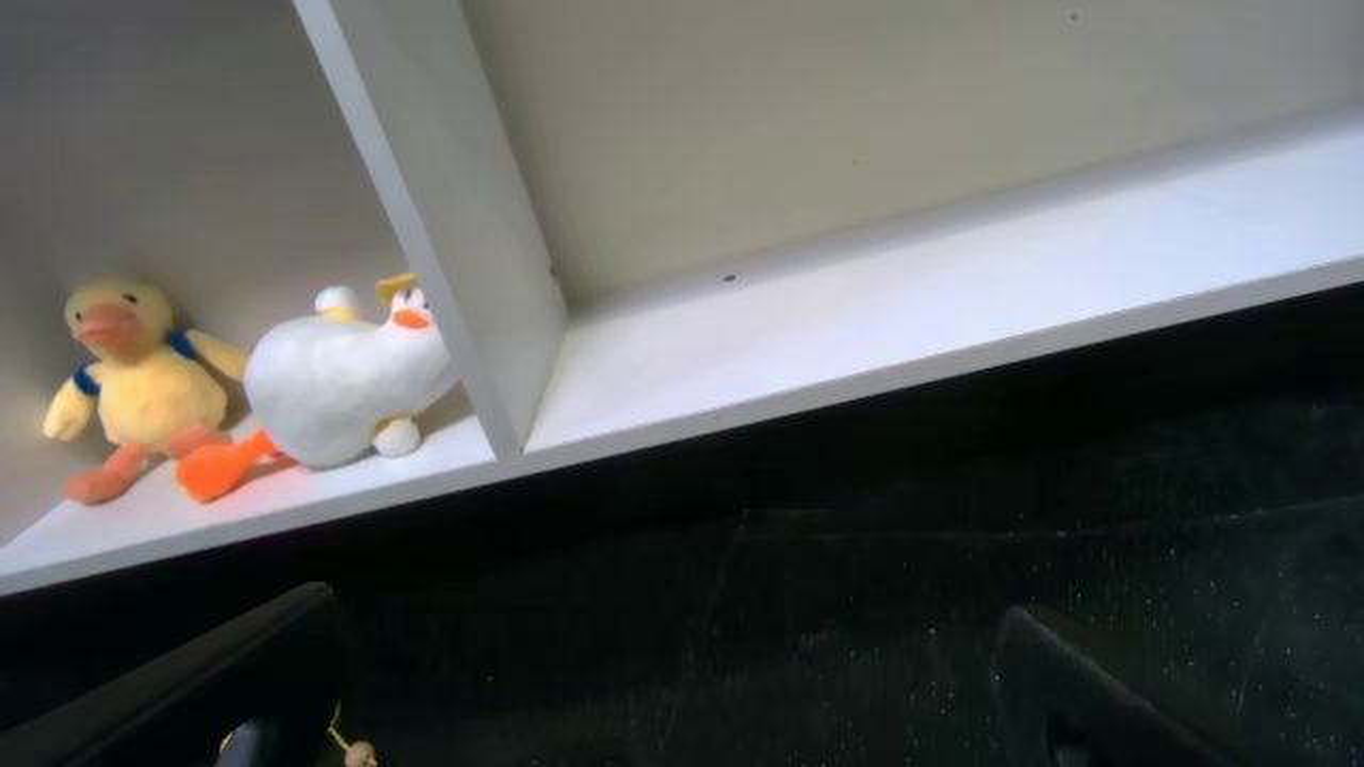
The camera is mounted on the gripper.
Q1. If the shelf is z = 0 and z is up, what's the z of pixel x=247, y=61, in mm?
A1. 196

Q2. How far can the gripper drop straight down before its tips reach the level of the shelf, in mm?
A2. 80

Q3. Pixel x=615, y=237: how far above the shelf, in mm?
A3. 38

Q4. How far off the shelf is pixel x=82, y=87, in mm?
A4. 206

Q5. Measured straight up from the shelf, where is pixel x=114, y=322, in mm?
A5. 87

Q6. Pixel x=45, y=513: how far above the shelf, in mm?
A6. 0

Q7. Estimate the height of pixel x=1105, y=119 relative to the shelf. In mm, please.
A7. 27

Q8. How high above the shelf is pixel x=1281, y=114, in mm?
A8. 0

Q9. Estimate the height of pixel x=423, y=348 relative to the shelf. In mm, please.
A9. 49

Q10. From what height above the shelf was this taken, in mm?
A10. 151

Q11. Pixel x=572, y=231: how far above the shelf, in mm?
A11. 49

